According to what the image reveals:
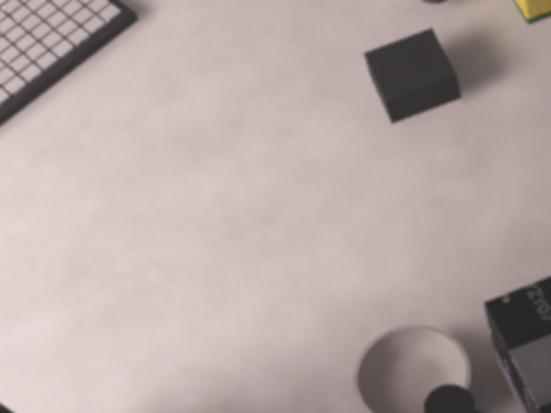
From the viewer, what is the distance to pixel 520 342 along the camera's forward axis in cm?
88.8

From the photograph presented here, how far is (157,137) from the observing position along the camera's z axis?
1.182 m

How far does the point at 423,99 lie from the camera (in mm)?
1113

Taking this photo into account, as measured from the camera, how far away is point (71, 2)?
129.2 cm

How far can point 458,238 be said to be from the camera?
104.4cm

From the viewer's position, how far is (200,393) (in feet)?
3.334

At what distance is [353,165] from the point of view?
1.110m

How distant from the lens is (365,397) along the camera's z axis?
38.00 inches
